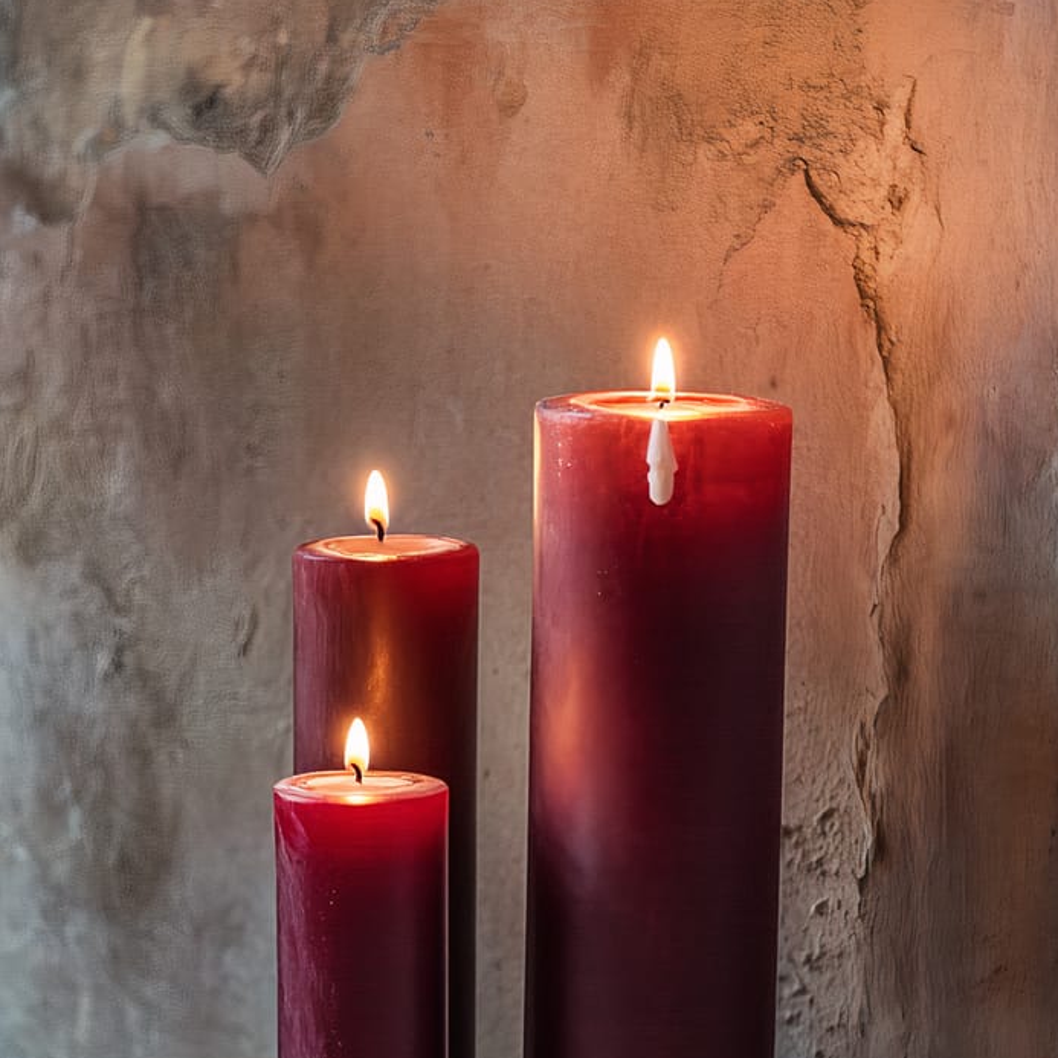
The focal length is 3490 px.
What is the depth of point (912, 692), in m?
1.139
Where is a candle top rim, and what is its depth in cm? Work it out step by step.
Location: (658, 408)
Endpoints: (535, 405), (790, 409)
Size in pixels = √((790 − 535)² + (409 − 405)²) = 255 px
True size ≈ 7.0 cm
Depth = focal length × true size ÷ size in pixels = 3490 × 7.0 ÷ 255 = 95.8 cm
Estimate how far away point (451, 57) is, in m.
1.168
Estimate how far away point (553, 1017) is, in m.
0.973
